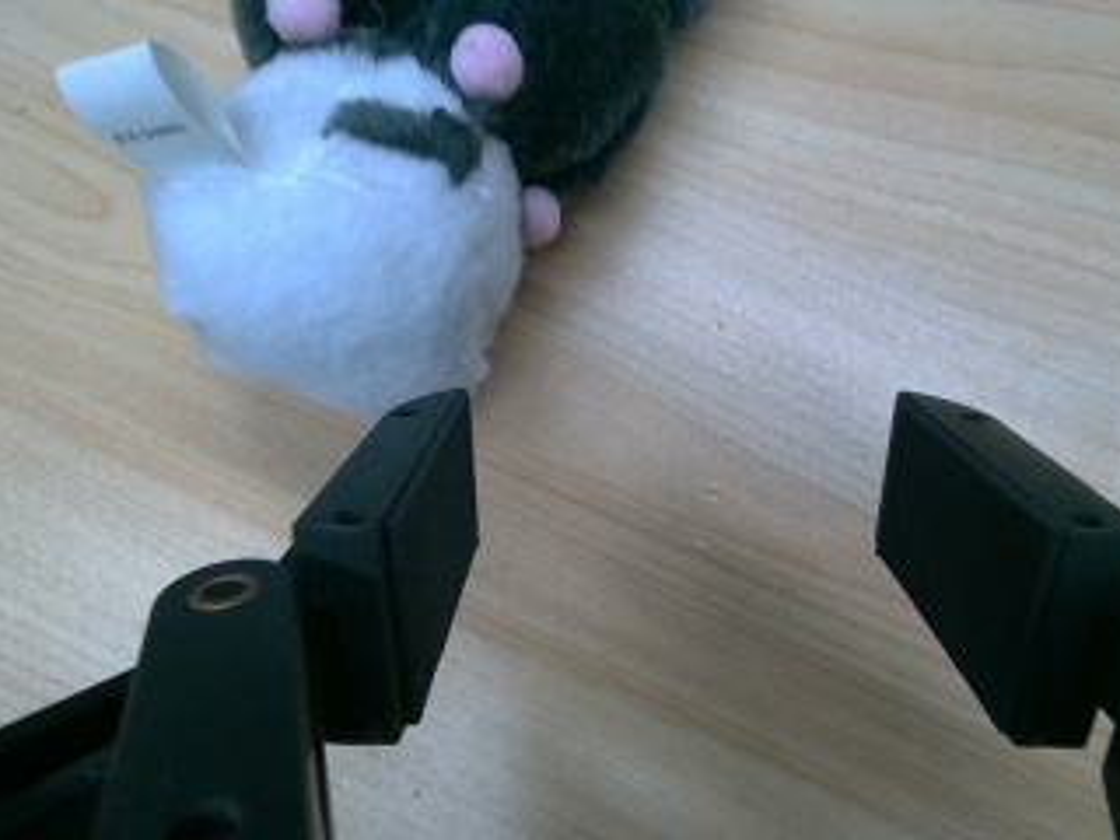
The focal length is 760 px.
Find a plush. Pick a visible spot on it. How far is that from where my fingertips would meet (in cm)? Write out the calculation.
Where the fingertips would meet: pixel (678, 464), depth ≈ 11.2 cm
Plush: pixel (435, 113), depth ≈ 10.4 cm
Ahead = object depth - fingertip depth = 10.4 - 11.2 = -0.8 cm
Right of the fingertips ≈ -3.4 cm
Down from the fingertips ≈ -4.8 cm
Total distance = √(ahead² + right² + down²) = √((-0.8)² + (-3.4)² + (-4.8)²) = 5.9 cm
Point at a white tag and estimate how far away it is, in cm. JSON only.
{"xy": [141, 99], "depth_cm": 8.5}
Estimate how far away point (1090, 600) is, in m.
0.069
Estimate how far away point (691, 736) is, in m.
0.126
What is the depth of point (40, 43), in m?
0.164
